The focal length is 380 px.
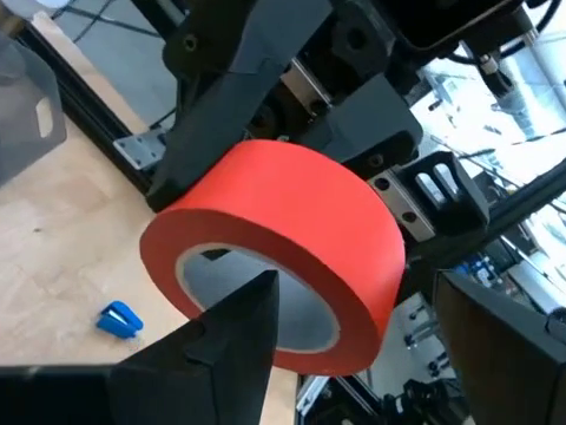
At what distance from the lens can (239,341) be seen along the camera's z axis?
0.233 ft

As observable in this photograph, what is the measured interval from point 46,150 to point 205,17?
1.021 ft

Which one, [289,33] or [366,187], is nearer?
[366,187]

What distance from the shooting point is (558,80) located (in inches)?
132.68

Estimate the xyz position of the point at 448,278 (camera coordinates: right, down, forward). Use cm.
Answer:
(4.3, 1.7, 9.5)

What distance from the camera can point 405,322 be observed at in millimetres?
5143

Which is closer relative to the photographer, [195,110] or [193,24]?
[195,110]

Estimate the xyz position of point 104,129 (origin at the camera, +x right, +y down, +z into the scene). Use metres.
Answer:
(-0.257, -0.120, 0.579)

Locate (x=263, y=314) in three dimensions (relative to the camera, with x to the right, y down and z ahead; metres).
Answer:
(-0.004, 0.023, 0.085)

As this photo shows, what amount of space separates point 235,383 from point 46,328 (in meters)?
0.333

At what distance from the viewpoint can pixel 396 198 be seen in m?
0.158

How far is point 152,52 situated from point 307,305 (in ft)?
13.102

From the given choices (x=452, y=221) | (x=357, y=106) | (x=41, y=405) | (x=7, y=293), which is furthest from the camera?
(x=7, y=293)

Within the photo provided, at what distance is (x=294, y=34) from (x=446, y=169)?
0.084 metres

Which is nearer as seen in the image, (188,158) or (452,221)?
(188,158)

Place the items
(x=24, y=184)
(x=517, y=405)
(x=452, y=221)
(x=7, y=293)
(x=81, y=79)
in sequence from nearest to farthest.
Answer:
(x=517, y=405) < (x=452, y=221) < (x=7, y=293) < (x=24, y=184) < (x=81, y=79)

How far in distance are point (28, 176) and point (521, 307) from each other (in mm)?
477

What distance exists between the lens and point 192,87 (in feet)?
0.413

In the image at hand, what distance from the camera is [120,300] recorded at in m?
0.417

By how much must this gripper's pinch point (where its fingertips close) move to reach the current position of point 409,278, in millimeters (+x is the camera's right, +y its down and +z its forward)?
(177, 82, 469)

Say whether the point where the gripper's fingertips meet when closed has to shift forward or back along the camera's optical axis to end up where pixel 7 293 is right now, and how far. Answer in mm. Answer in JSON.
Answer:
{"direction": "forward", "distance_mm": 222}

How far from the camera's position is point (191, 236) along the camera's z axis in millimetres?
81

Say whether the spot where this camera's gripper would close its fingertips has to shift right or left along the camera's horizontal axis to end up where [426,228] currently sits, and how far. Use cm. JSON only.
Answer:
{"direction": "right", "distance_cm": 4.1}

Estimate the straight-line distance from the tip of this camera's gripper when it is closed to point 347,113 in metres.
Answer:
0.053

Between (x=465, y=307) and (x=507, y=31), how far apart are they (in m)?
0.112

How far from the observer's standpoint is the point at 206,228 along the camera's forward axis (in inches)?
3.04

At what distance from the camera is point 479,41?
0.461 feet
